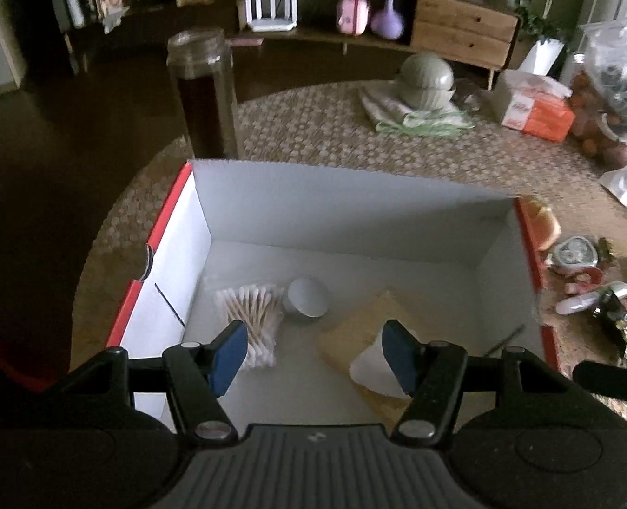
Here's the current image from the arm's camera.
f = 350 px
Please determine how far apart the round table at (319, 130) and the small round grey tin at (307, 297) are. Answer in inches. 10.7 in.
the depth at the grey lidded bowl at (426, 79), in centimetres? 44.0 cm.
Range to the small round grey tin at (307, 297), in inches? 11.6 in.
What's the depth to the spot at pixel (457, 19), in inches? 48.7 in.
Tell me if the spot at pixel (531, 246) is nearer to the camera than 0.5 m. Yep.
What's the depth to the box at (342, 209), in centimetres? 29.4 cm.
